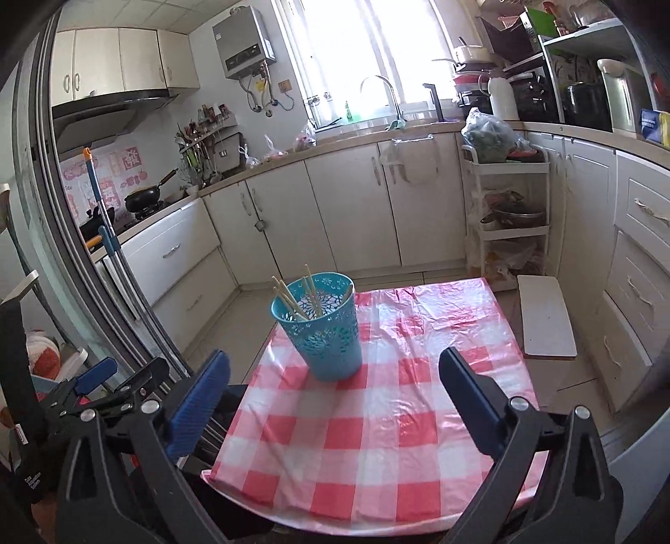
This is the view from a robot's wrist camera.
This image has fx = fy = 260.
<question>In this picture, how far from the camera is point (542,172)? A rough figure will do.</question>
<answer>70 cm.</answer>
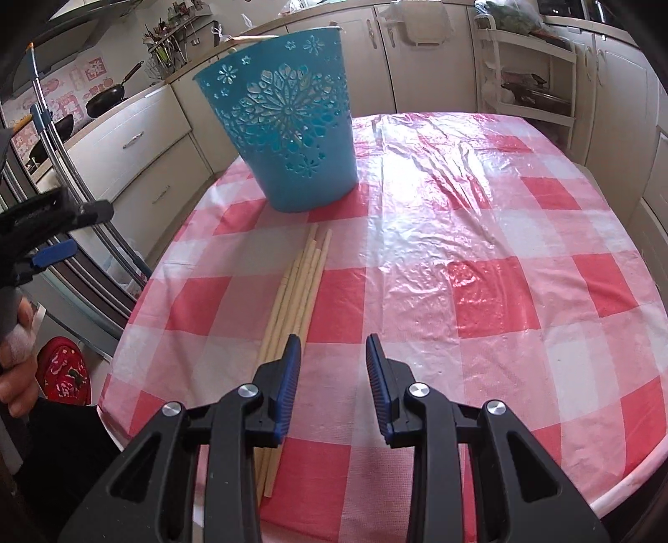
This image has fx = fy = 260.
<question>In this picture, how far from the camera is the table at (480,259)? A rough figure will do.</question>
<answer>15 cm.</answer>
